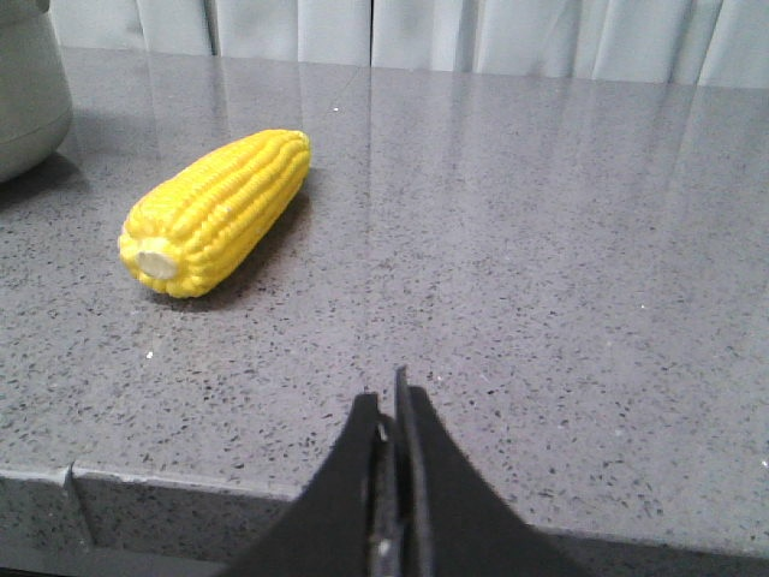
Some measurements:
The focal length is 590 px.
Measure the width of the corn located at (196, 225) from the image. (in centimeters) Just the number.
5.0

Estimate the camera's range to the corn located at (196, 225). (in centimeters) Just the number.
25.1

